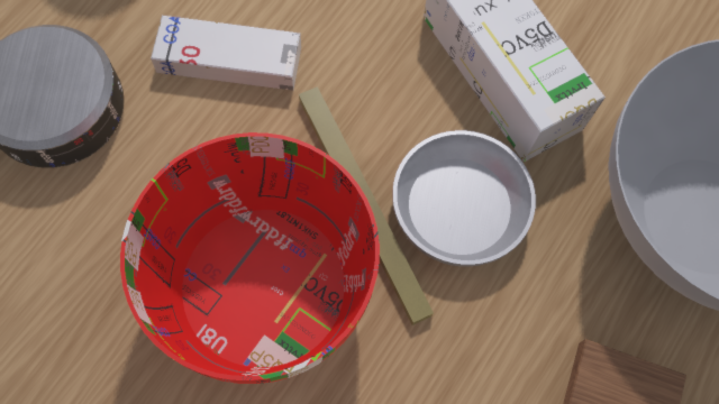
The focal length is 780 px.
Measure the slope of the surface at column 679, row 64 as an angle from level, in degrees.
80°
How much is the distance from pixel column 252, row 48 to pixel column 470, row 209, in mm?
170 millimeters
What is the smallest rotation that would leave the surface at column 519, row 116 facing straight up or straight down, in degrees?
90°
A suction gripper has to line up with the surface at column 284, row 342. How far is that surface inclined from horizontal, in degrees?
0°
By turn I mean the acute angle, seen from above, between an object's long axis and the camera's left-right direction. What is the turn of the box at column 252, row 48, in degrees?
8°
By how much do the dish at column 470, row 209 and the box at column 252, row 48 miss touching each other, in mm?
89 millimeters
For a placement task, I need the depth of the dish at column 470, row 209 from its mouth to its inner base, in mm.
18 millimeters
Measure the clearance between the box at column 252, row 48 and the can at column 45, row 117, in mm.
23 millimeters
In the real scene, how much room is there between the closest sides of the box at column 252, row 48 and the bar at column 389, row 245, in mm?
8 millimeters
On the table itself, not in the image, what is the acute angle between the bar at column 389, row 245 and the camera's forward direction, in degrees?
30°
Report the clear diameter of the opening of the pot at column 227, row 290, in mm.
124 millimeters
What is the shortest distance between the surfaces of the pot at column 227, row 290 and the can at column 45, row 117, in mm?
76 millimeters
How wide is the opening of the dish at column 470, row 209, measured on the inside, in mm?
80 millimeters
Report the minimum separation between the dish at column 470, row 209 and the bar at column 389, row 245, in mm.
6 millimeters
